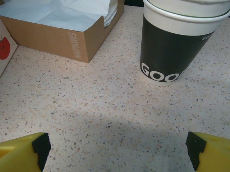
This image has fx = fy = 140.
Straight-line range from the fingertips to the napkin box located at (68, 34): 17.4 centimetres.
